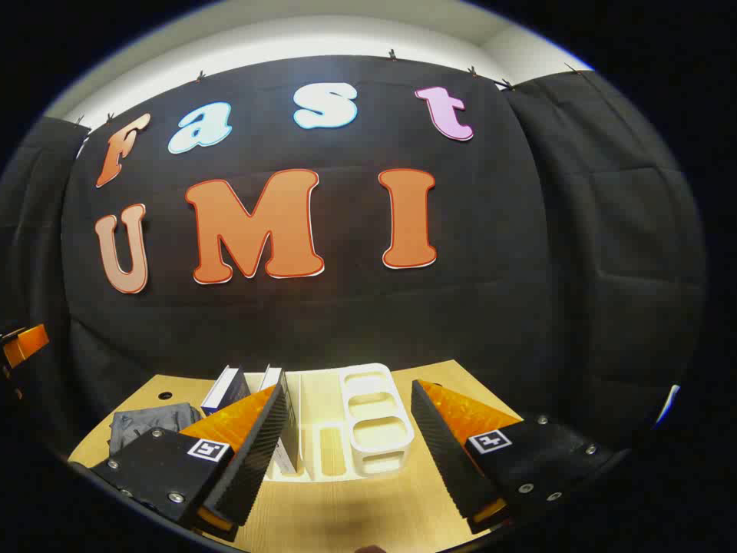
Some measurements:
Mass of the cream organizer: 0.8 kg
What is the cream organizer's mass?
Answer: 0.8 kg
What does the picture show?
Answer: A fisheye view past two gripper fingers shows a wooden table with a cream organizer, books and dark grey cloth, in front of a black curtain with colorful letters.
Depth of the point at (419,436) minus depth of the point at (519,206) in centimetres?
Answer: -24.9cm
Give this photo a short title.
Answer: Gripper over a tabletop organizer
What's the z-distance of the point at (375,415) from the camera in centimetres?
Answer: 35.2cm
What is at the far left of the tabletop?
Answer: A crumpled dark grey cloth
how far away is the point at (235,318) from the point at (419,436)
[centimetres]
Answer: 57.8cm
